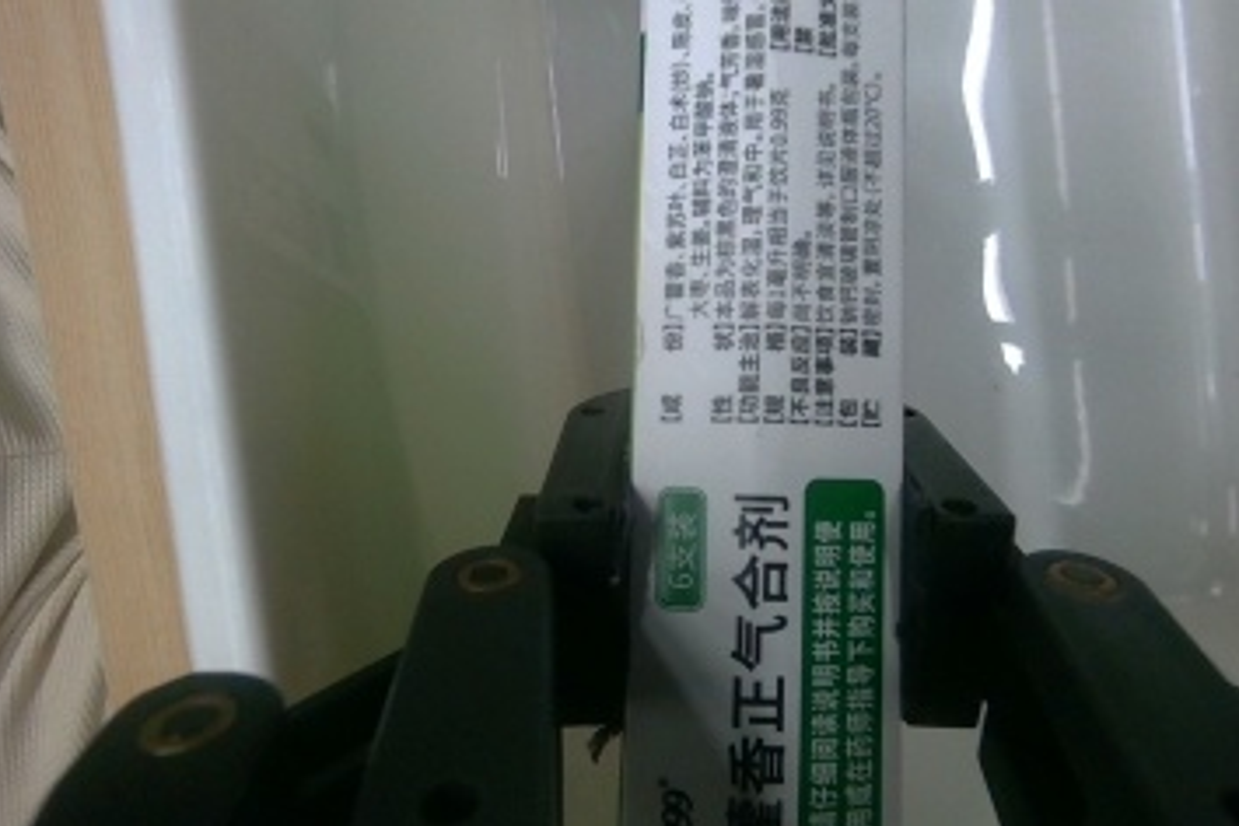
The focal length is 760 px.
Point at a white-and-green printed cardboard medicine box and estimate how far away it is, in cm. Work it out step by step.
Location: (764, 264)
Endpoints: (631, 420), (901, 420)
Size in pixels = 901 - 631 = 270 px
Actual size: about 3.0 cm
Depth = focal length * actual size / size in pixels = 760 * 3.0 / 270 = 8.4 cm
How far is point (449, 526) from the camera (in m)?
0.203
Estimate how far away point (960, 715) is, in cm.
8.4
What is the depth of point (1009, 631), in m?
0.075
